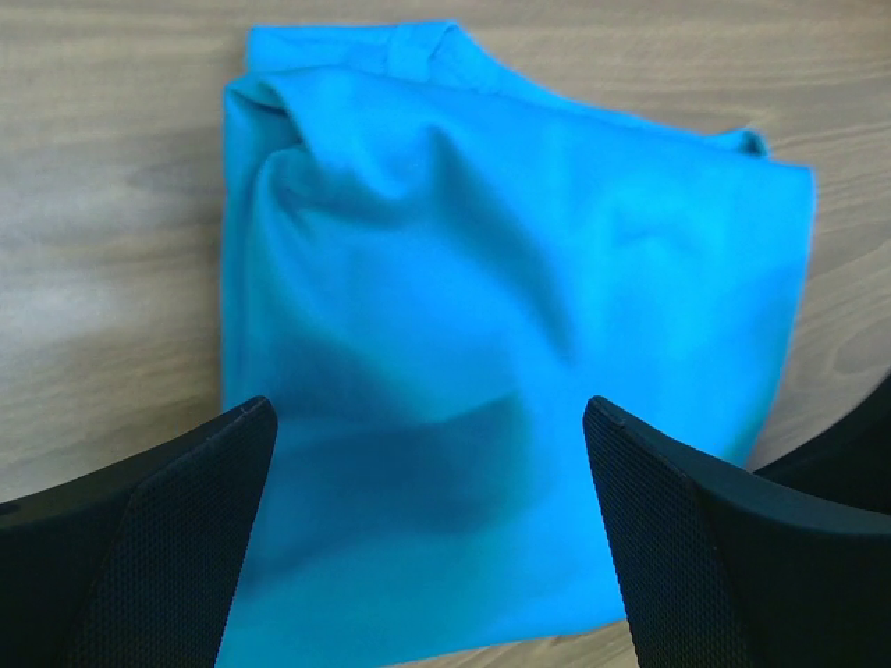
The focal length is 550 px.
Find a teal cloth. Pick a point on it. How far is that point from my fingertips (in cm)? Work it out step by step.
Where the fingertips would meet: at (425, 409), depth ≈ 14.9 cm
Teal cloth: at (468, 251), depth ≈ 16.7 cm
Ahead = object depth - fingertip depth = 16.7 - 14.9 = 1.8 cm
Right of the fingertips ≈ 1.2 cm
Down from the fingertips ≈ -4.6 cm
Total distance = sqrt(ahead^2 + right^2 + down^2) = sqrt(1.8^2 + 1.2^2 + (-4.6)^2) = 5.1 cm
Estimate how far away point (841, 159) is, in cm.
29.1
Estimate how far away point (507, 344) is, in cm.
17.5
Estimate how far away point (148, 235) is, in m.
0.153
